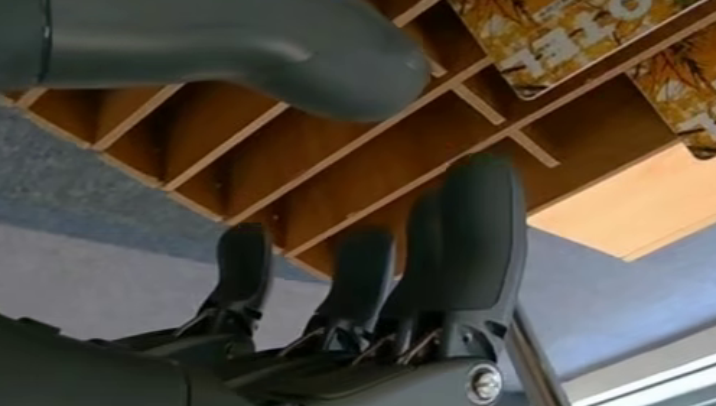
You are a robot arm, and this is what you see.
Depth of the spot at (575, 28) from the viewer in mm? Digits only. Answer: 171
What depth would a depth sensor at the camera report for the spot at (692, 119) in mm? Digits only. Answer: 191
Is the distance from the camera to the spot at (354, 169) greater than the distance to the spot at (406, 2)? Write 1 for yes and 0 for no. Answer: 1
Can you tell how far the spot at (503, 122) is from the camera in mm? Digits only. Answer: 191
Does the spot at (599, 149) lie beyond 480 millimeters of the camera? Write 1 for yes and 0 for no. Answer: 0
If I'm looking through this camera, how far away is the spot at (594, 130) in mm? Digits only. Answer: 207
